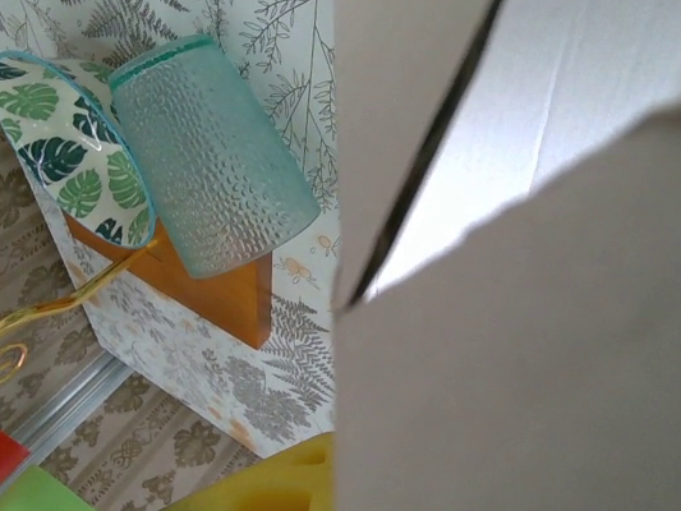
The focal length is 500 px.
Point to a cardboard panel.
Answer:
(548, 344)

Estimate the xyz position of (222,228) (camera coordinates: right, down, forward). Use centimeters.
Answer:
(-5.3, -1.2, 22.5)

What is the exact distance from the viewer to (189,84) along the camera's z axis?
0.217 metres

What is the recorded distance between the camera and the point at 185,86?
21.6 cm

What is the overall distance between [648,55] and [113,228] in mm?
305

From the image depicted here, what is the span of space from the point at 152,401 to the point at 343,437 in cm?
75.7

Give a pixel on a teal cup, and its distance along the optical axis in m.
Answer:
(214,166), 0.220 m

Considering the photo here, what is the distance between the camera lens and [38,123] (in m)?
0.312

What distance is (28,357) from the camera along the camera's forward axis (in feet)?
2.060

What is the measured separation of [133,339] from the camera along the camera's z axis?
2.023 ft

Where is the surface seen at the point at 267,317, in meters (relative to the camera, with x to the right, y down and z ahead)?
(-0.057, 0.048, 0.390)

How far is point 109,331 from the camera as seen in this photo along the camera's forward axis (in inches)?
25.55

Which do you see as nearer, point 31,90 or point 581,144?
point 581,144

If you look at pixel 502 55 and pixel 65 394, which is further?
pixel 65 394

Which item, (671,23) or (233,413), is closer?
(671,23)

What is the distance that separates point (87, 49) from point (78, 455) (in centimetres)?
60.2

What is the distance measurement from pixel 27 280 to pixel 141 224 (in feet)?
1.137

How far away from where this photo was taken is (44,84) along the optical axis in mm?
294

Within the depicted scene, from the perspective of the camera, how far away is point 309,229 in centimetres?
30.3
